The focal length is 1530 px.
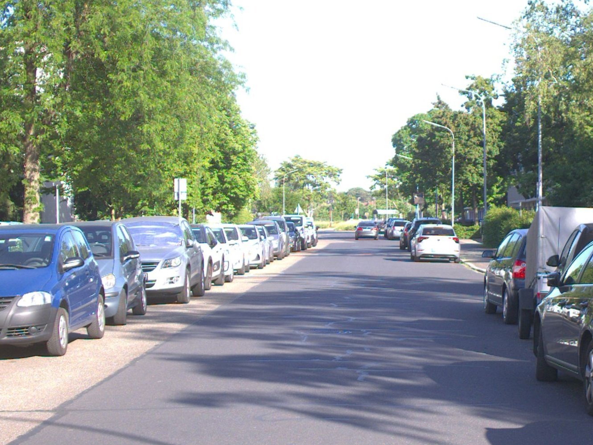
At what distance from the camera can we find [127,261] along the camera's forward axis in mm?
23025

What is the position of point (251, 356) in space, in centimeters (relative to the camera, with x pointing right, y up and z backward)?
(-50, -146, -1677)

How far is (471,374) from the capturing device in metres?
15.2

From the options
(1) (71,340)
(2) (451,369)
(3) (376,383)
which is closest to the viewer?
(3) (376,383)

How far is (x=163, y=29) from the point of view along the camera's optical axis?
2029 inches

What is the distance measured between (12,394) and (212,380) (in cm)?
192

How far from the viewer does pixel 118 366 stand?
16.3m

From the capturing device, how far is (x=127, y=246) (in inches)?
929

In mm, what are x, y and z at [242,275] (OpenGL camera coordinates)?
(-1371, -1328, -38510)

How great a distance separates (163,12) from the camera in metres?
52.0

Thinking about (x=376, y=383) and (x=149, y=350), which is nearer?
(x=376, y=383)

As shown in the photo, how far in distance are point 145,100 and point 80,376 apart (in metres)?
38.3

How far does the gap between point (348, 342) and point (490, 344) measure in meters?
1.75

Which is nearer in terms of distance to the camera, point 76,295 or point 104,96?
point 76,295

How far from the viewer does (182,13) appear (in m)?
53.0

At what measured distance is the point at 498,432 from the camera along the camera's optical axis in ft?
36.3

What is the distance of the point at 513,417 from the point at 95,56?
47.7m

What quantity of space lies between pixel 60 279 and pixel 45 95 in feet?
134

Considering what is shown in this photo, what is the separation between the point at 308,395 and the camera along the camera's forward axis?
1313cm

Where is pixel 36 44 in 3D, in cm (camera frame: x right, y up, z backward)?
(-890, 603, -5260)

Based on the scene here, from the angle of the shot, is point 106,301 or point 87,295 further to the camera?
point 106,301

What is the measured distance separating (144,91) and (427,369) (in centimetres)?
4107

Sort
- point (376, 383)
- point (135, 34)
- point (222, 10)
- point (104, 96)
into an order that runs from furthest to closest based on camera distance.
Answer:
point (104, 96)
point (222, 10)
point (135, 34)
point (376, 383)
